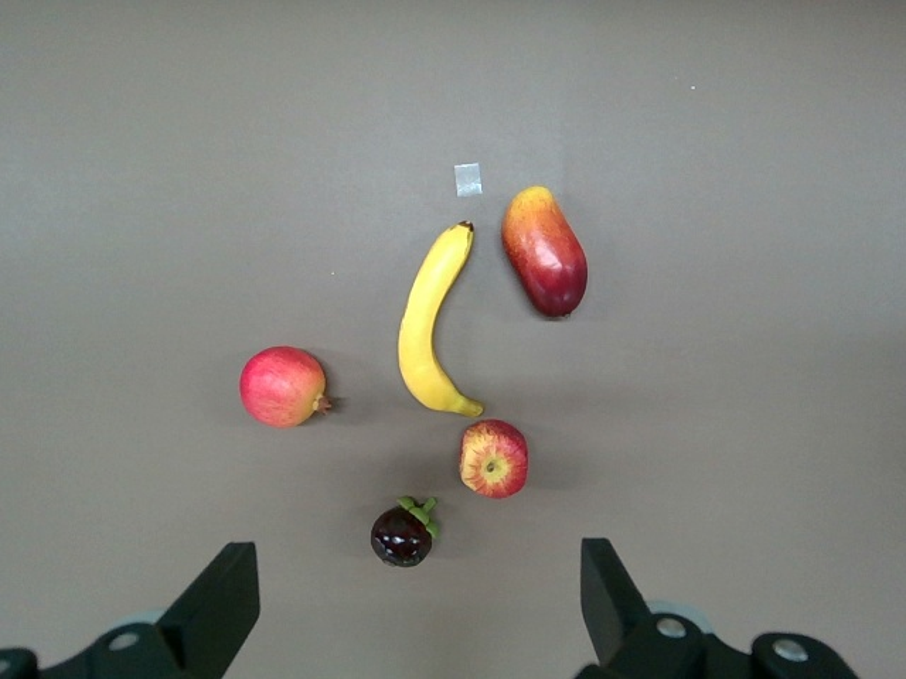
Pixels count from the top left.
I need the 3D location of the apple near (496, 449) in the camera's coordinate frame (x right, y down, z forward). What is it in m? [0.035, 0.095, 0.502]
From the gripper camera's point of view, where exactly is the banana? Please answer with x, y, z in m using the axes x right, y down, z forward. [-0.029, 0.031, 0.526]
